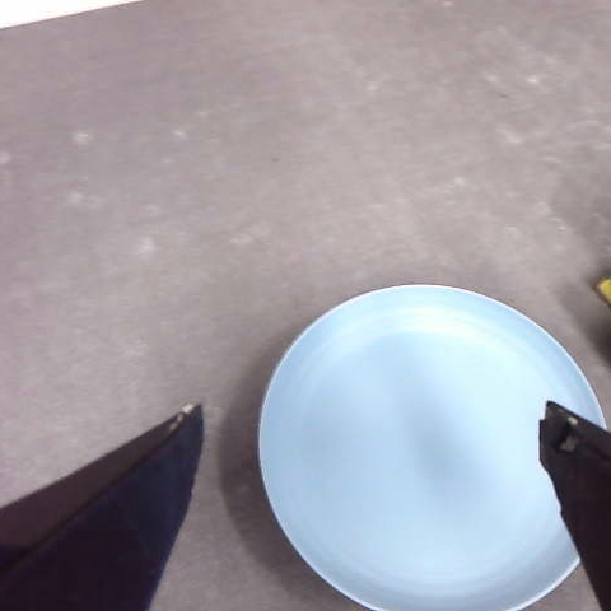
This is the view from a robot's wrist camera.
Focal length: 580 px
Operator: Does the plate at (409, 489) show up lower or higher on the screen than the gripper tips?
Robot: Lower.
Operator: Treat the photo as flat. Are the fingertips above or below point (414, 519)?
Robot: Above.
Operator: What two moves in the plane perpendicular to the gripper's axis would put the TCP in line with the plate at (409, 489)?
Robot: Right 2.1 cm and down 14.4 cm.
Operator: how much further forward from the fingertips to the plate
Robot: 16.1 cm.
